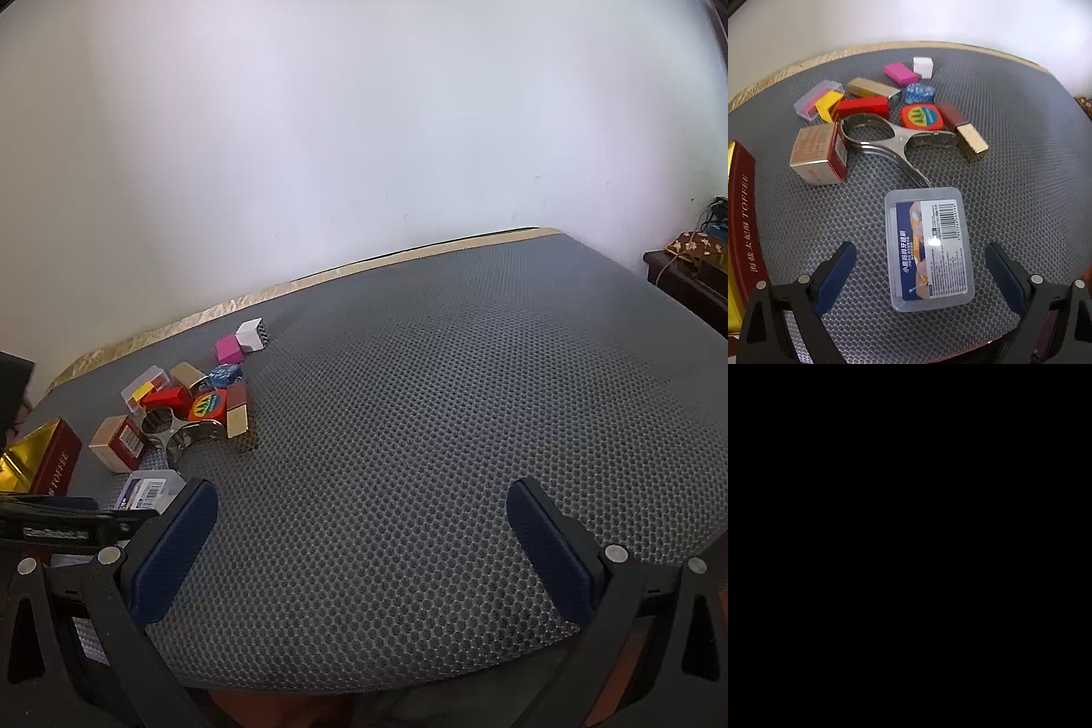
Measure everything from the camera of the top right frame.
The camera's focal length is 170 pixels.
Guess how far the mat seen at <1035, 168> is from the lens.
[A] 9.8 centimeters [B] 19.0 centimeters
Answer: B
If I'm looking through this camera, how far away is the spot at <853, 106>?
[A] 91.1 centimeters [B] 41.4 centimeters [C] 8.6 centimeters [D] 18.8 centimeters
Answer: D
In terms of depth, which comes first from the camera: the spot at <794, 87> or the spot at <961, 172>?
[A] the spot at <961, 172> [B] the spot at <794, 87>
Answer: A
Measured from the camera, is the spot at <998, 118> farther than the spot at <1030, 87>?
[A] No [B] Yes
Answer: A
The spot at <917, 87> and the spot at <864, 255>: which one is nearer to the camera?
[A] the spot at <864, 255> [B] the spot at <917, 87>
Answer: A
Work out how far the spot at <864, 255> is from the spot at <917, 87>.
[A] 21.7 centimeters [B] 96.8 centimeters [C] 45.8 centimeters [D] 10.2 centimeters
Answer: A
